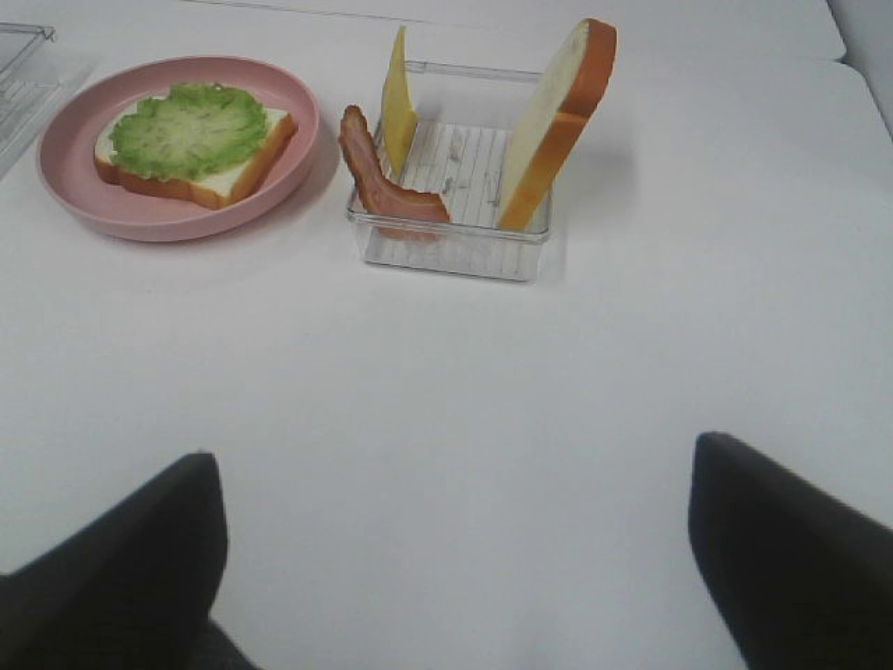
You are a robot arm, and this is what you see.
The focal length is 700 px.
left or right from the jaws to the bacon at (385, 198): left
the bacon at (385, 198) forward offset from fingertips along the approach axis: 36.2 centimetres
